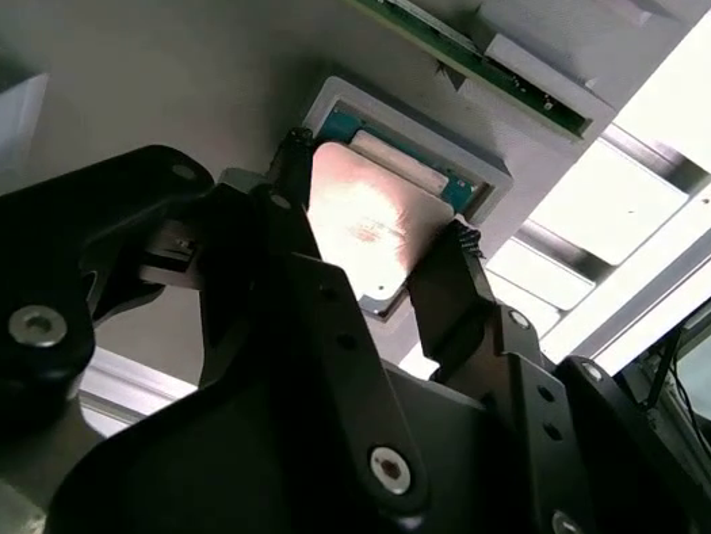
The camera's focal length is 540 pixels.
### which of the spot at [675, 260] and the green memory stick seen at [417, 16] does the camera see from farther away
The spot at [675, 260].

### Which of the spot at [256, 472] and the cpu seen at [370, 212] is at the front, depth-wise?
The spot at [256, 472].

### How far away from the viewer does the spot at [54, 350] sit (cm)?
6.1 centimetres.

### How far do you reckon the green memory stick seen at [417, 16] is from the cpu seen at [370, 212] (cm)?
5.1 centimetres.

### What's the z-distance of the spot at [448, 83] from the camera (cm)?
14.2 centimetres.

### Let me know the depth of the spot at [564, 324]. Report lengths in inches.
7.9 inches.

